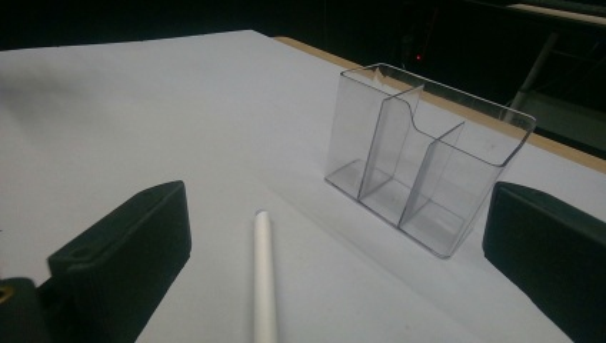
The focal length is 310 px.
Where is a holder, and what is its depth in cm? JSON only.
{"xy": [426, 140], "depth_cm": 19.9}
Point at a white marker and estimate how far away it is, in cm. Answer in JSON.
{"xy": [266, 323], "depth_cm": 17.0}
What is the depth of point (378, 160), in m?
0.237
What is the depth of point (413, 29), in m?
1.953
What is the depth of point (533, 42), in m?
1.534
